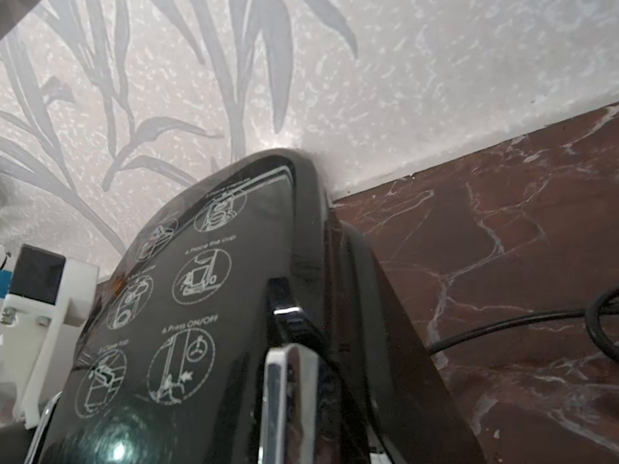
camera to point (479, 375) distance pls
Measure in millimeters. Depth: 339 mm.
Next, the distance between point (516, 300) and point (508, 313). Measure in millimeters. It comes to 12 mm.
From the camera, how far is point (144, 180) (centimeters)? The depth is 59.5 cm.
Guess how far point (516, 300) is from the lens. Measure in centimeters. Depth: 37.0 cm.
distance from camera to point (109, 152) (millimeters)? Looks like 565 mm.
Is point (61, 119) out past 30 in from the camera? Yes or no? no
